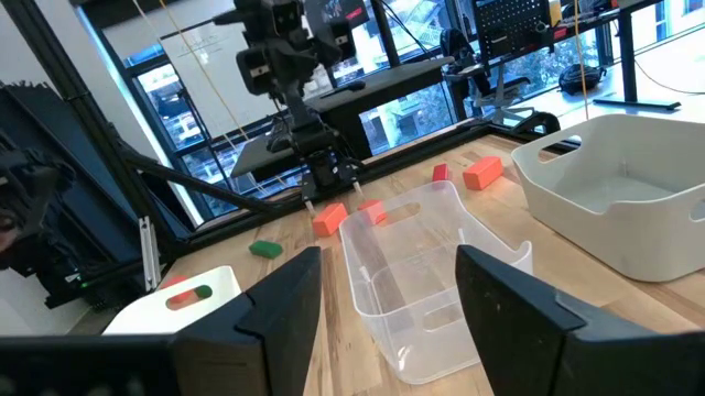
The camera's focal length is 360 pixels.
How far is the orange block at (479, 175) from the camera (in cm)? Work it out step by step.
True size ≈ 6.9 cm
Edges: (466, 185), (500, 161)
Size in pixels = √((500 − 466)² + (185 − 161)²) = 42 px
Distance from the camera = focal length × true size ÷ size in pixels = 360 × 6.9 ÷ 42 = 59.1 cm
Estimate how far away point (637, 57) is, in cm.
345.6
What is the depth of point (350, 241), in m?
0.43
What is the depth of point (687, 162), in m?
0.35
